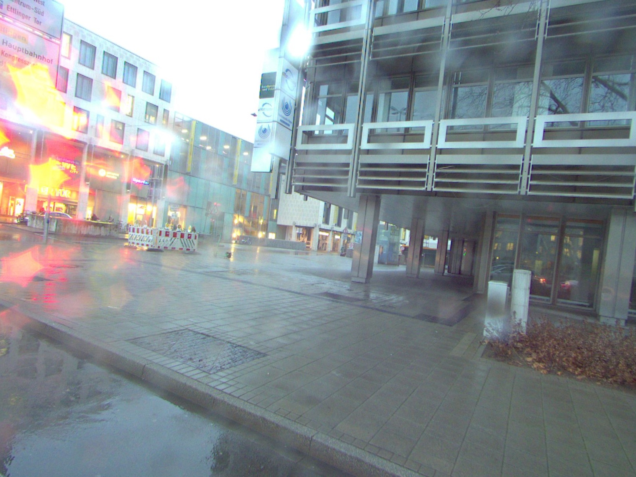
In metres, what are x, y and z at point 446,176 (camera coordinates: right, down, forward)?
(3.97, -1.84, 12.20)

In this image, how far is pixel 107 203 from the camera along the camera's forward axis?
165 feet

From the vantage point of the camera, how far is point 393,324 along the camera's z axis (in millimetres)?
7448

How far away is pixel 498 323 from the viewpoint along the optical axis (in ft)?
24.2

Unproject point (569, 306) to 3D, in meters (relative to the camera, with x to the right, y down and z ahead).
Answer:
(8.66, 2.25, 13.50)

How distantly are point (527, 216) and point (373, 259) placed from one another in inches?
227

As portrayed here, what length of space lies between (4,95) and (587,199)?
15234 millimetres

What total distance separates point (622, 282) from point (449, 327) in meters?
6.19

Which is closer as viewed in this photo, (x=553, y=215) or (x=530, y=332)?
(x=530, y=332)

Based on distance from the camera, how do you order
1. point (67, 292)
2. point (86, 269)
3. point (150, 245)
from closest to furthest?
point (67, 292)
point (86, 269)
point (150, 245)

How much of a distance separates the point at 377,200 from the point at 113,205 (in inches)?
1843

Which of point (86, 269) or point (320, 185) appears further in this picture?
point (320, 185)

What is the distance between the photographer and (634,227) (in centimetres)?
1063

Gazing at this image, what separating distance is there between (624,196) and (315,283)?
8.53m

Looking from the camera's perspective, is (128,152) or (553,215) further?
(128,152)

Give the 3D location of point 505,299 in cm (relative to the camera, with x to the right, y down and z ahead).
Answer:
(352, 111, 739)

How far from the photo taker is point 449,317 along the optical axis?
9013mm

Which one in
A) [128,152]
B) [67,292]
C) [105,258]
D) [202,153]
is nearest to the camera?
[67,292]

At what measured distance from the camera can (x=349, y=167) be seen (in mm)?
14171

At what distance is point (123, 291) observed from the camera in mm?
7775

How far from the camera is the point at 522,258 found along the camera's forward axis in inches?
562

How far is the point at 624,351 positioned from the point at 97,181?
179 ft

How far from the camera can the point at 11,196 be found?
49065 millimetres
